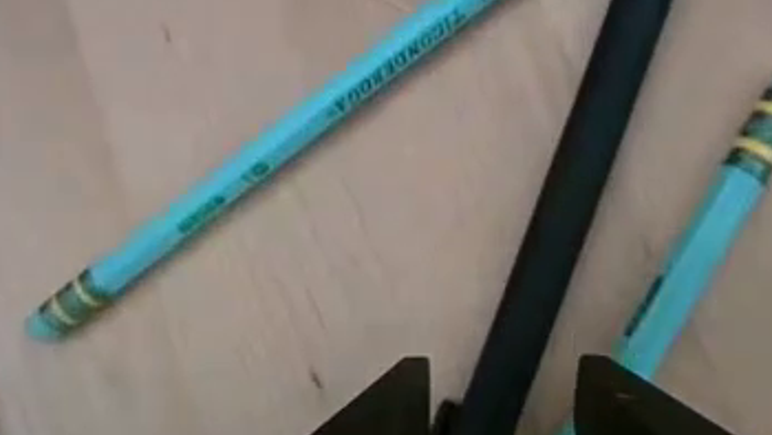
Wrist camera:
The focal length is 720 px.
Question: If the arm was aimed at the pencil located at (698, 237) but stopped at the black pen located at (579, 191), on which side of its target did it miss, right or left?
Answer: left

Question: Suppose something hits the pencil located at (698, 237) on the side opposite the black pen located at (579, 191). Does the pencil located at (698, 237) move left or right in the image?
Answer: left

